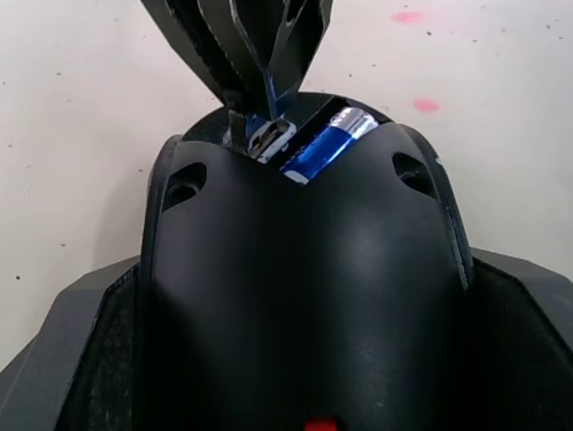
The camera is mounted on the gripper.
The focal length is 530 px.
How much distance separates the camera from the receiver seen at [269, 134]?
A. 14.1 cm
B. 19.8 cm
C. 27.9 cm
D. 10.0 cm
D

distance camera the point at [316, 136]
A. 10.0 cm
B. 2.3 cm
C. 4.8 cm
A

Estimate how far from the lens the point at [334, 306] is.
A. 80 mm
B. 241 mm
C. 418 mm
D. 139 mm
A

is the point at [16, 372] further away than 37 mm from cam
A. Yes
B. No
A

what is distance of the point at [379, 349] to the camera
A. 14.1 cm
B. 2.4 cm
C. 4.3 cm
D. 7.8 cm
D

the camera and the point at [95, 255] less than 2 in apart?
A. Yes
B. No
B

